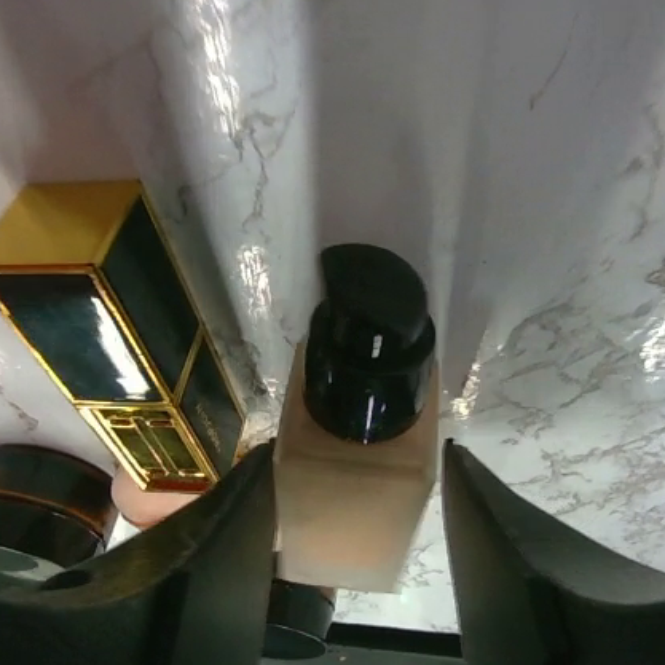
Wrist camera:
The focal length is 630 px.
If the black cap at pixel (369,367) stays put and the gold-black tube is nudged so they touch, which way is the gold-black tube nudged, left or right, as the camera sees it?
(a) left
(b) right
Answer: (b)
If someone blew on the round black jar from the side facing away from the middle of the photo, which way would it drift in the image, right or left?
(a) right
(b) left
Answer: (a)
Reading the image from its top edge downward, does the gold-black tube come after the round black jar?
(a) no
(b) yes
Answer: (a)
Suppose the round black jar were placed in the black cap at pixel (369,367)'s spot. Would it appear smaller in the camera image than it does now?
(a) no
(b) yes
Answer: (a)
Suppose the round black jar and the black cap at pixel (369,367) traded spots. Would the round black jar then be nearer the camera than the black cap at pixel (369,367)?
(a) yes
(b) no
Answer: (a)
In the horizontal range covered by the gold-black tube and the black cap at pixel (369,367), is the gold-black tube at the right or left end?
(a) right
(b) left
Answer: (b)
